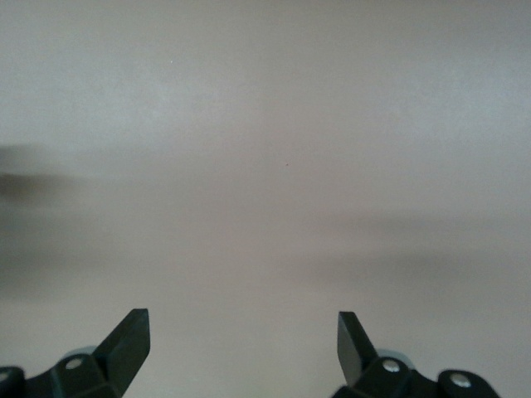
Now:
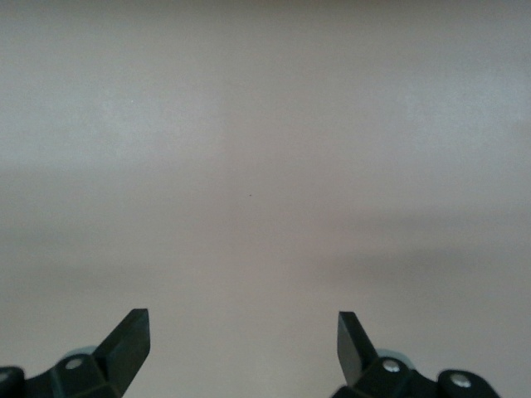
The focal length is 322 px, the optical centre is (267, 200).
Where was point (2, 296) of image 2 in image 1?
[30, 256]
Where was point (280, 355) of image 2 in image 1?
[305, 327]
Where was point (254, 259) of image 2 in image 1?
[286, 230]
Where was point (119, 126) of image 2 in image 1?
[156, 87]
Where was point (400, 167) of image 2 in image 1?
[439, 143]
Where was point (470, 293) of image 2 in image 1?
[499, 274]
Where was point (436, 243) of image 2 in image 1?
[469, 222]
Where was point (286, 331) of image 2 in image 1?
[313, 304]
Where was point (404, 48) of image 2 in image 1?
[454, 19]
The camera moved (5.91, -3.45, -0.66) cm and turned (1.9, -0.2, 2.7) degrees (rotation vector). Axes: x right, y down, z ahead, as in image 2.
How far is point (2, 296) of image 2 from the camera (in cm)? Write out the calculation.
Match in image 1: (30, 256)
Lens distortion: small
Without the rotation = (30, 256) rotated by (-1.9, 0.2, -2.7) degrees = (33, 278)
Parallax in x = 33 - 2 = 31 px
Pixels from centre = 33 - 267 = -234 px
Depth = (focal length * move right - pixels from centre * move ahead) / parallax = (322 * 5.91 - (-234) * (-0.66)) / 31 = (1903.02 - 154.44) / 31 = 1748.58 / 31 = 56.4 cm
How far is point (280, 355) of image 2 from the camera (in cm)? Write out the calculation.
Match in image 1: (305, 327)
Lens distortion: small
Without the rotation = (305, 327) rotated by (-1.9, 0.2, -2.7) degrees = (313, 338)
Parallax in x = 313 - 280 = 33 px
Pixels from centre = 313 - 267 = 46 px
Depth = (focal length * move right - pixels from centre * move ahead) / parallax = (322 * 5.91 - 46 * (-0.66)) / 33 = (1903.02 - (-30.36)) / 33 = 1933.38 / 33 = 58.6 cm
